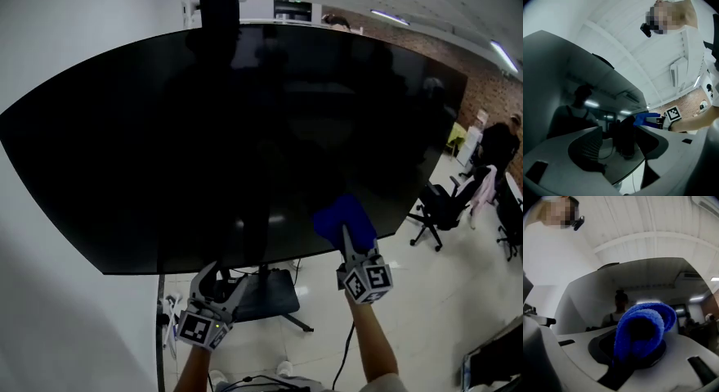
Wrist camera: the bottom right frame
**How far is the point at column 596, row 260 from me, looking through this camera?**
52.9 in.

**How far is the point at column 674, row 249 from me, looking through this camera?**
35.9 in.

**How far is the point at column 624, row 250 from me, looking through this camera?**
50.7 in.

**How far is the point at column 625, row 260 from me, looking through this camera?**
59.9 in.

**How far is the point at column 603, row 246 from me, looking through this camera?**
48.8 in.

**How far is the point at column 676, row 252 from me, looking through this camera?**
37.3 in.

